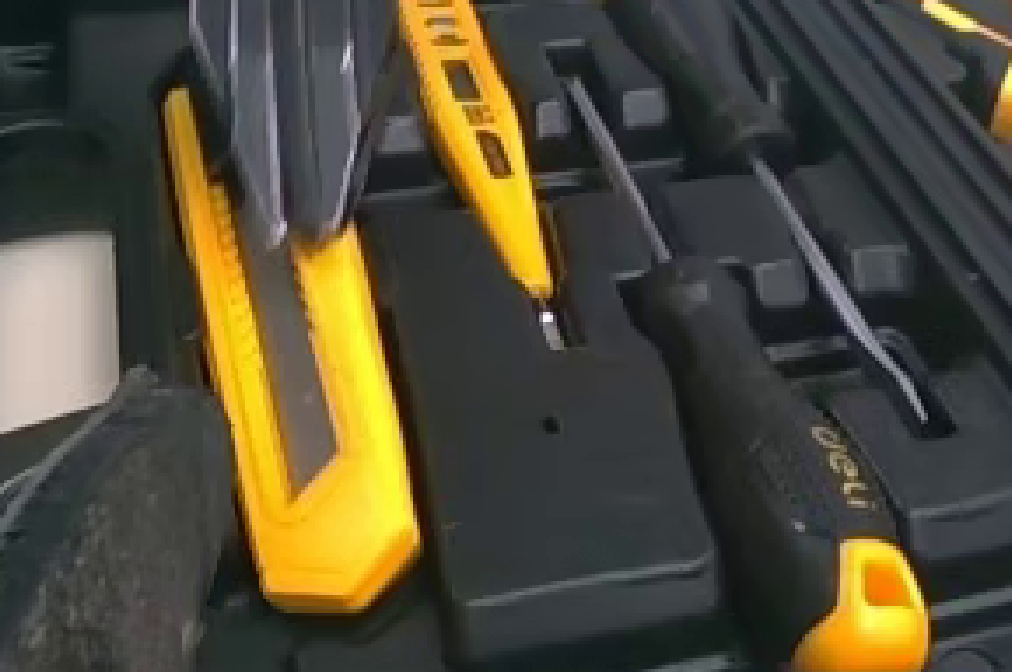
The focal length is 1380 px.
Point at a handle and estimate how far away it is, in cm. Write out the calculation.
Pixel: (821, 575)
Edge pixels: (712, 504), (856, 450)
Apparent size = √((856 - 712)² + (504 - 450)²) = 154 px
Actual size ≈ 2.3 cm
Depth = focal length · actual size / apparent size = 1380 · 2.3 / 154 = 20.6 cm
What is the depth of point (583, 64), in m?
0.300
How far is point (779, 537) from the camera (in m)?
0.196
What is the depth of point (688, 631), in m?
0.197
